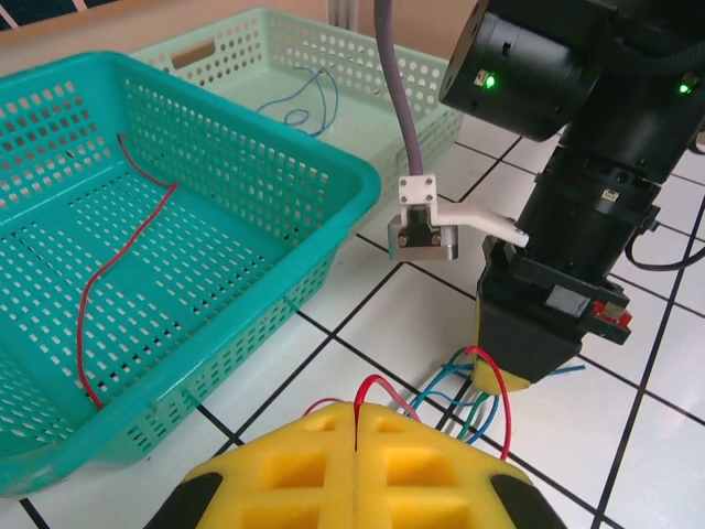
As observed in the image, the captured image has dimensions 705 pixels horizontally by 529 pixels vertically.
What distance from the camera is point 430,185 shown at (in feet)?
0.762

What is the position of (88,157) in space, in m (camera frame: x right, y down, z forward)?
(-0.265, -0.111, 0.437)

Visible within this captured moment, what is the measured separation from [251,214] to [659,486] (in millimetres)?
353

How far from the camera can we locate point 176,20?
561 millimetres

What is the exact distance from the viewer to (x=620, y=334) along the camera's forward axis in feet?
0.695

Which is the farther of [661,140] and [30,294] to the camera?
[30,294]

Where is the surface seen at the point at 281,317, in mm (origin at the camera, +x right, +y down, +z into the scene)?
(-50, 37, 314)

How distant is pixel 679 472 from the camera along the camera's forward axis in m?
0.267

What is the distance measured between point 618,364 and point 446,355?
0.126m

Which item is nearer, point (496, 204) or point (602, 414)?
point (602, 414)

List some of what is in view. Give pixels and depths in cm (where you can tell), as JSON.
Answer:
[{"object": "red cable", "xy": [362, 389]}, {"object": "white tiled worktop", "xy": [386, 320], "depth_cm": 34.1}, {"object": "cables", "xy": [472, 417]}]

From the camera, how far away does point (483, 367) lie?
0.260m

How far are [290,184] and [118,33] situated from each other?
35.8 cm

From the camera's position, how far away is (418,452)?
7.1 cm

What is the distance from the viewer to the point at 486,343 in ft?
0.827

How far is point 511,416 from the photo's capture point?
0.949 ft

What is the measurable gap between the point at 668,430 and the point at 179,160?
447mm

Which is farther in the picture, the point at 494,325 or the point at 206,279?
the point at 206,279
